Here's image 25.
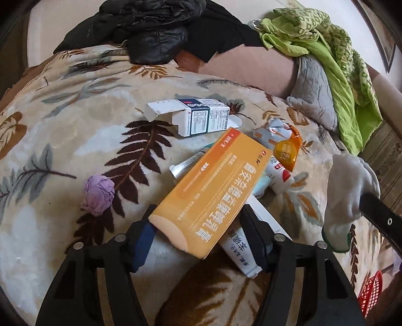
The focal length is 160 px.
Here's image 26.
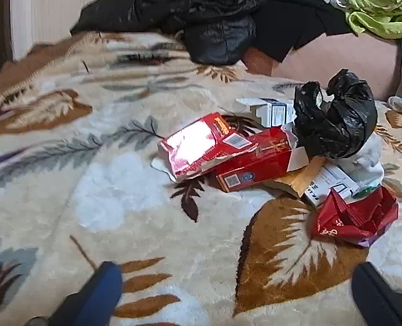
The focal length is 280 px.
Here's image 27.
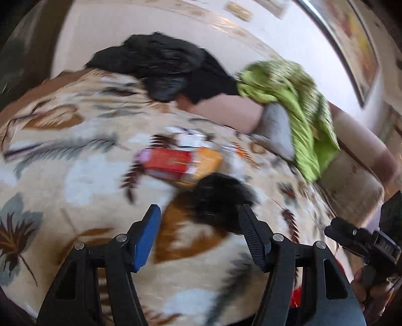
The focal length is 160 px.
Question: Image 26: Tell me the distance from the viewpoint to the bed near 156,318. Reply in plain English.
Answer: In camera coordinates, the bed near 156,318 has a depth of 0.159 metres.

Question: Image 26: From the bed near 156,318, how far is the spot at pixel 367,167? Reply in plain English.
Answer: Straight-line distance, the bed near 156,318 to the spot at pixel 367,167: 0.261 metres.

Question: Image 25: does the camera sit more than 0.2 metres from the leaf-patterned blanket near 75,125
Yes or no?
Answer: No.

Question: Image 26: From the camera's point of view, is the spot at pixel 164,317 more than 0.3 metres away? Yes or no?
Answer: No.

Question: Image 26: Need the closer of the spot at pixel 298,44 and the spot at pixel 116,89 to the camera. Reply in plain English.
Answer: The nearer to the camera, of the spot at pixel 298,44 and the spot at pixel 116,89, is the spot at pixel 116,89.

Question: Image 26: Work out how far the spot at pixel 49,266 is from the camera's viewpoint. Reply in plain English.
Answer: The distance from the camera to the spot at pixel 49,266 is 0.176 metres.

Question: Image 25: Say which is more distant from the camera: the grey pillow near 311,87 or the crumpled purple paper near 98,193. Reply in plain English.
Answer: Of the pair the grey pillow near 311,87 and the crumpled purple paper near 98,193, the one farther out is the grey pillow.

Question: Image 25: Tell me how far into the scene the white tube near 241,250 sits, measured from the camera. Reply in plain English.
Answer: The camera sees the white tube near 241,250 at a depth of 0.105 metres.

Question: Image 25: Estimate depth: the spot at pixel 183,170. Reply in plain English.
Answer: From the look of it, the spot at pixel 183,170 is 0.128 metres from the camera.

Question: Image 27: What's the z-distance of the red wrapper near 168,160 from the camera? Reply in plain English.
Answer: Looking through the camera, the red wrapper near 168,160 is about 0.259 metres away.

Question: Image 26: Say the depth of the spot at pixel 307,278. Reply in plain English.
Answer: The spot at pixel 307,278 lies at roughly 0.192 metres from the camera.

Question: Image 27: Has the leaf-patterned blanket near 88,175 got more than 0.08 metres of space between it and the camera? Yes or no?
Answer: Yes.

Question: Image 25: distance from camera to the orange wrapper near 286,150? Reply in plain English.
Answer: The estimated depth of the orange wrapper near 286,150 from the camera is 0.184 metres.

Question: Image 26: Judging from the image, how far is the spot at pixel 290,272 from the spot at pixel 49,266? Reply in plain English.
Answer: The segment joining the spot at pixel 290,272 and the spot at pixel 49,266 has a length of 0.183 metres.

